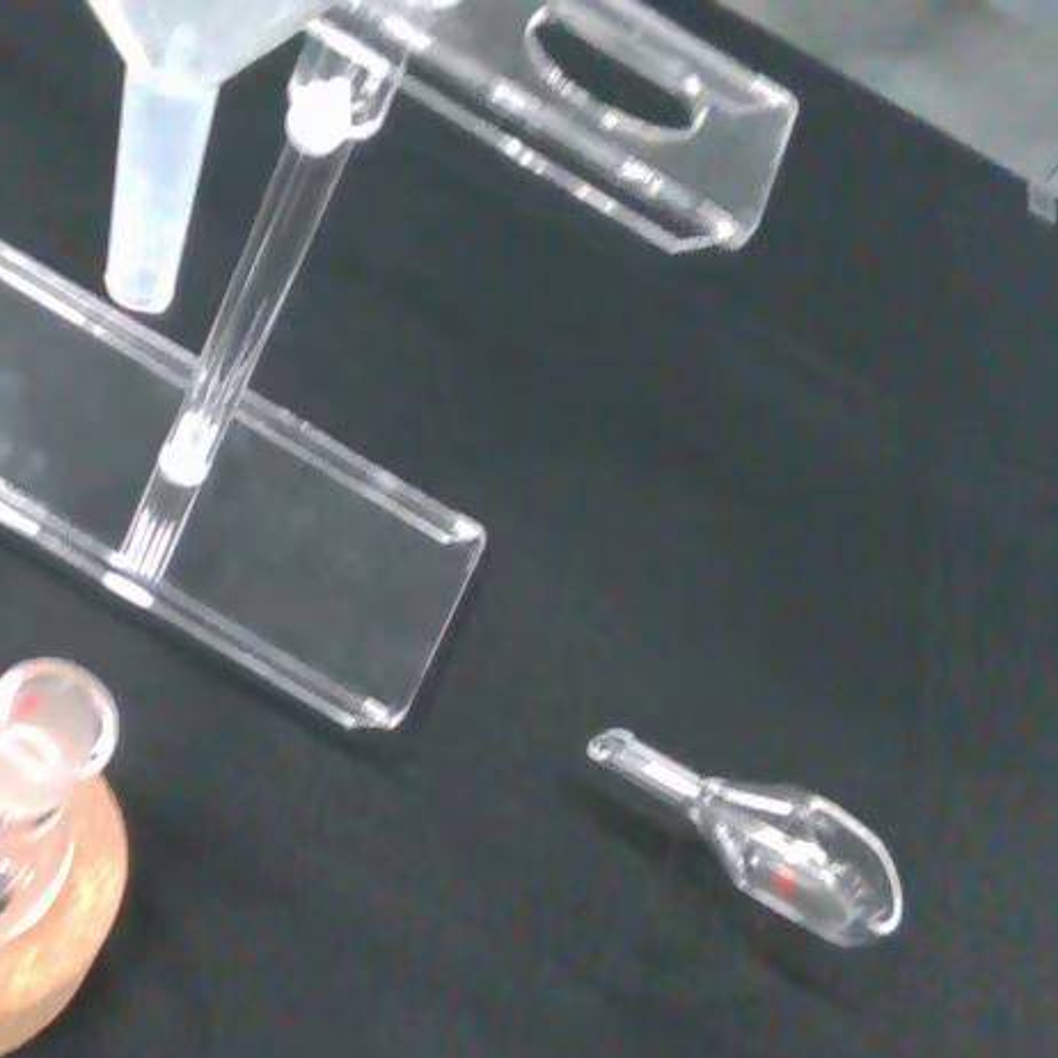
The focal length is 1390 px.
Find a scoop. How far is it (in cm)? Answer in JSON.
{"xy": [766, 837], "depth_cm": 44.0}
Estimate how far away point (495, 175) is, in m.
0.645
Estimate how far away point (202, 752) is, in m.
0.394
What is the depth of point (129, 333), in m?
0.486
